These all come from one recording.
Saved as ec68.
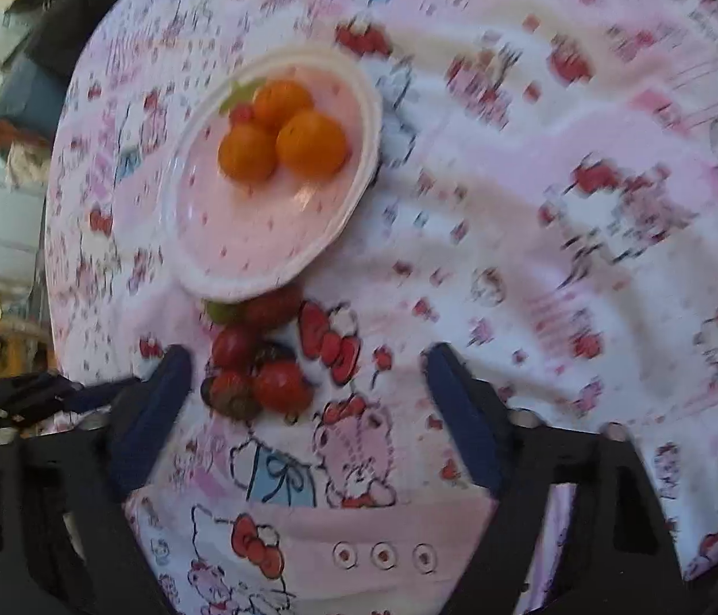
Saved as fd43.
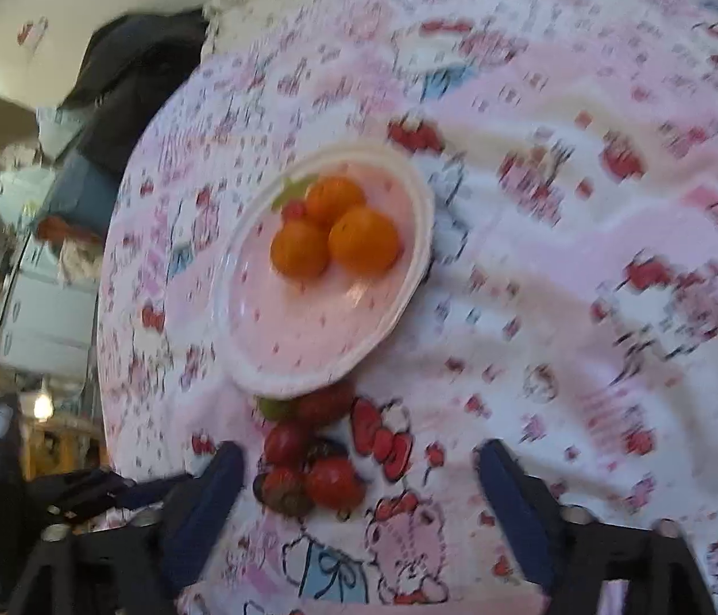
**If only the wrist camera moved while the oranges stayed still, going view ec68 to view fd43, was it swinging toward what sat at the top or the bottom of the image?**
The top.

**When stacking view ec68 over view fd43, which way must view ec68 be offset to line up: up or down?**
Down.

